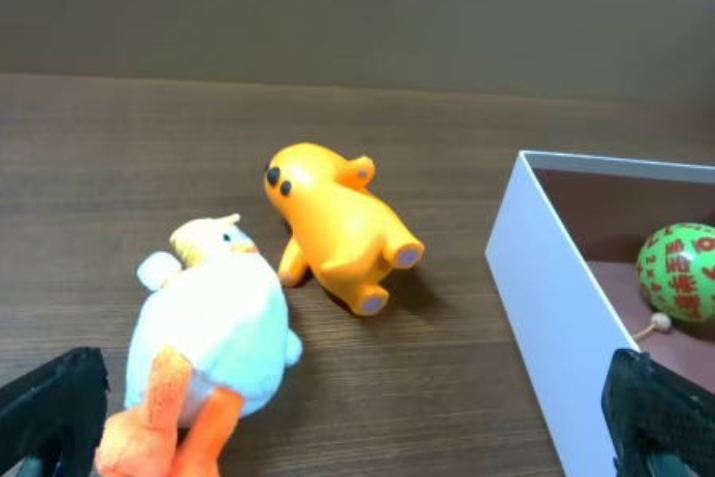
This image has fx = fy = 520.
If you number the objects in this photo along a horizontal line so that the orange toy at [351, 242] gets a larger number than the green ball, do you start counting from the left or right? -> right
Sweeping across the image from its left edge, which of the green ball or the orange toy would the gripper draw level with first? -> the orange toy
